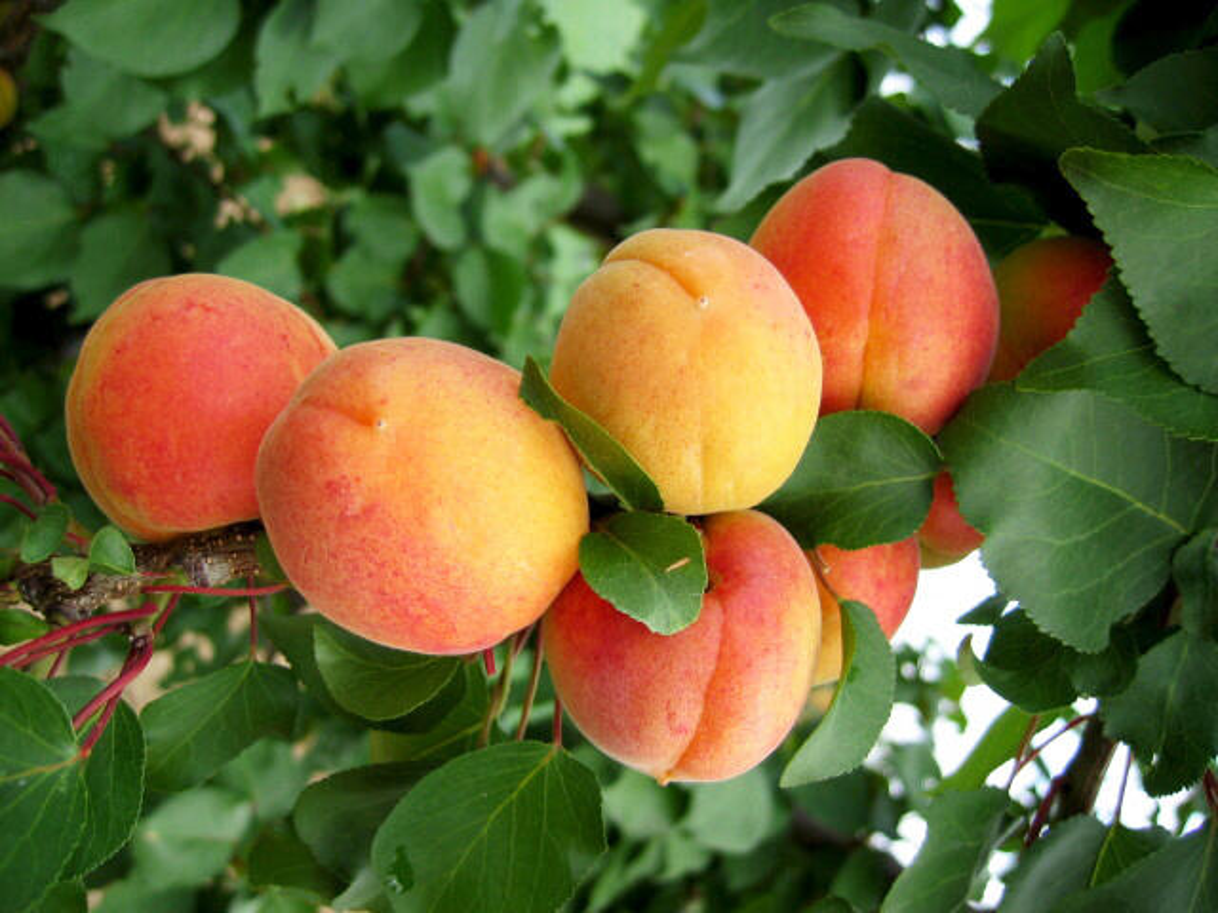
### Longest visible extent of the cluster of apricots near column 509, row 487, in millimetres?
157 millimetres

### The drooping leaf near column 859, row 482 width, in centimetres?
2.9 centimetres

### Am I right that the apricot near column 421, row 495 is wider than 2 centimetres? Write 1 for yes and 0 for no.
1

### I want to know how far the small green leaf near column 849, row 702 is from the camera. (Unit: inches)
9.2 inches

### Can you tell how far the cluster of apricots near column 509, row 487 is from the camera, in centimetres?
21.6 centimetres

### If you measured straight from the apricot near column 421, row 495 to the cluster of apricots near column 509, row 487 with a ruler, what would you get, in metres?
0.013 metres

